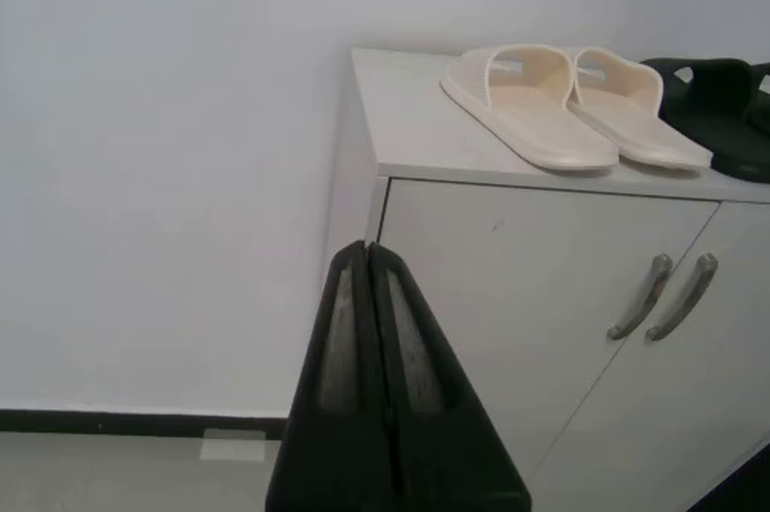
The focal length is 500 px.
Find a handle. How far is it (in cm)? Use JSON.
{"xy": [660, 265], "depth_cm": 41.5}
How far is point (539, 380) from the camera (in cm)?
51.7
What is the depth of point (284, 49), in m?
0.58
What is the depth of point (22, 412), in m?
0.95
